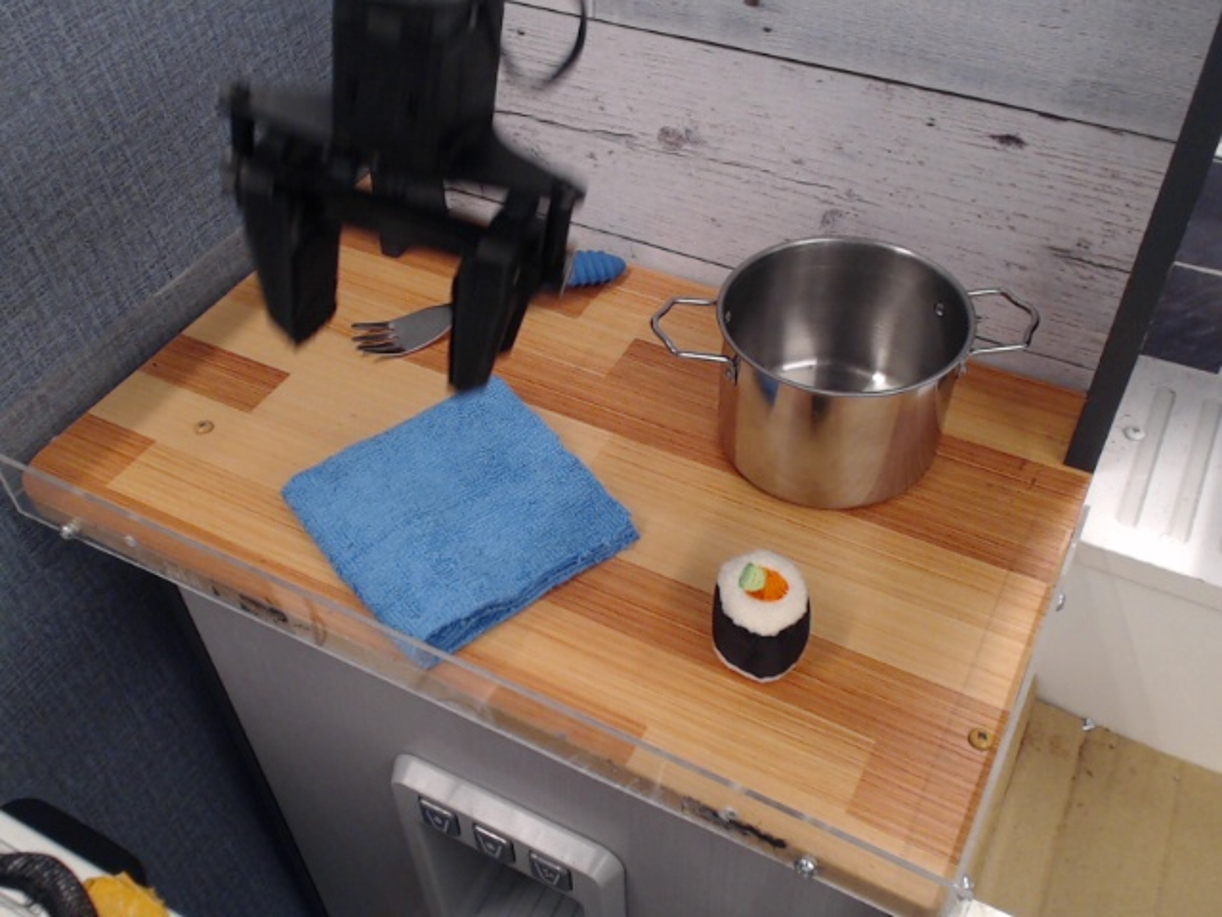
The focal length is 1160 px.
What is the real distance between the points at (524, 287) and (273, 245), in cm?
7.0
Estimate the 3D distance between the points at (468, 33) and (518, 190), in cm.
4.1
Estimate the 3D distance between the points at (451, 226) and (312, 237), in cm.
5.1
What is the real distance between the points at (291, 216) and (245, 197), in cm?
1.3
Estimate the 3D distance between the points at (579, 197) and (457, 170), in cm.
3.2
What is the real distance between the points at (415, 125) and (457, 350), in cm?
6.3
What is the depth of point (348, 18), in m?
0.28
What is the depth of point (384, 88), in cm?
28.6
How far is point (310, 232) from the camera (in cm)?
33.1
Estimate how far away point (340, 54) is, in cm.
28.4
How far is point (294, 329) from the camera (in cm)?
34.0
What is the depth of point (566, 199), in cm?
29.6
